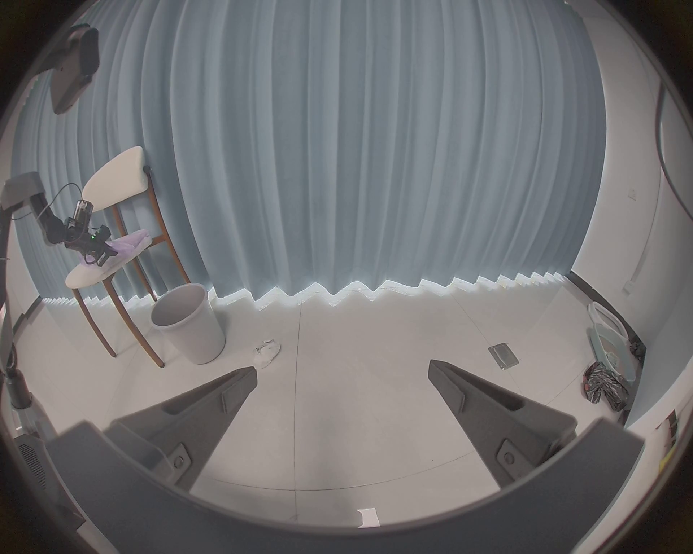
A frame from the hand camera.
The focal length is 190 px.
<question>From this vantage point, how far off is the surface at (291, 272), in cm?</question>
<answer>The camera is 78.1 centimetres from the surface at (291, 272).</answer>
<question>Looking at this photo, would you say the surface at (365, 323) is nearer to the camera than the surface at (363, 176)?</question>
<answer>No</answer>
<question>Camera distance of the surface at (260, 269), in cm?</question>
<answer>It's 79.9 centimetres away.</answer>
